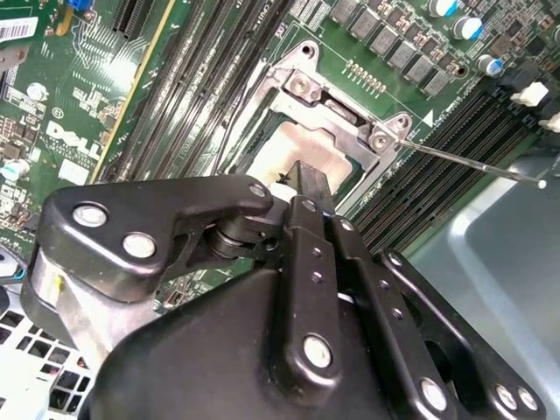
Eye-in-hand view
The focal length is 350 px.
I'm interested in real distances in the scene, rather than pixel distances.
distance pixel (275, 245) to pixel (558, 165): 140mm
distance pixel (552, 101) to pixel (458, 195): 58mm
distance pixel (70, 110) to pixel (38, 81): 17mm
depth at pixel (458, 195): 183mm
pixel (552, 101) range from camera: 144mm
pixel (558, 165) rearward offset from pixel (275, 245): 42mm
